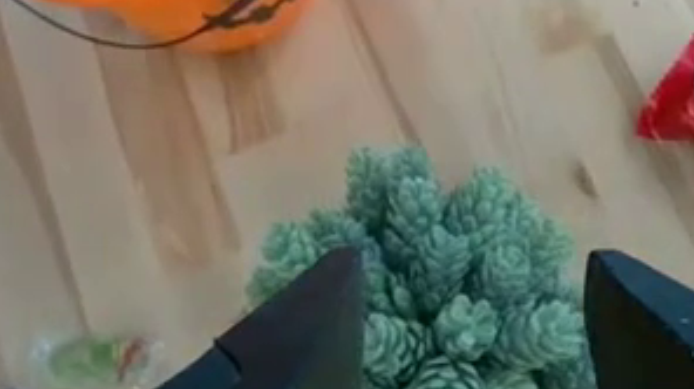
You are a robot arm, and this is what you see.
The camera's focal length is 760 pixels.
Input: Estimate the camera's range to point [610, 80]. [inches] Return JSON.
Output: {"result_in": 15.2}
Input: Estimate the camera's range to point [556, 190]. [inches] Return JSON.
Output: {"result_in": 14.9}
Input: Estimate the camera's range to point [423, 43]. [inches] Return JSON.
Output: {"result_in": 16.0}
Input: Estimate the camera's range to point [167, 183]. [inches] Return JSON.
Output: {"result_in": 16.2}
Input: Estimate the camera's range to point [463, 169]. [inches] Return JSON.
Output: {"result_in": 15.3}
